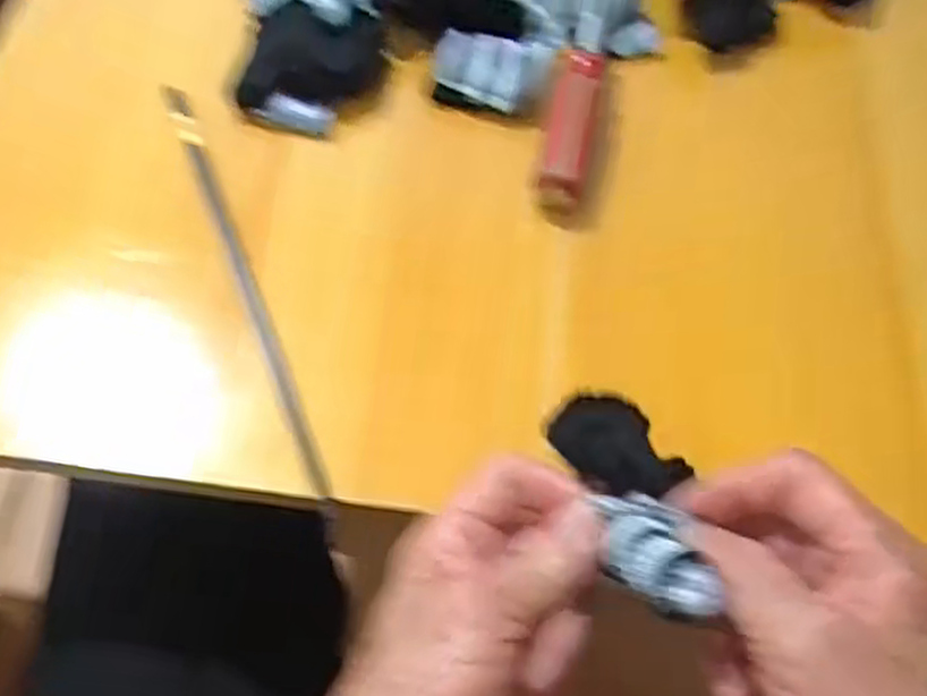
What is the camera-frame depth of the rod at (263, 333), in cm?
37.9
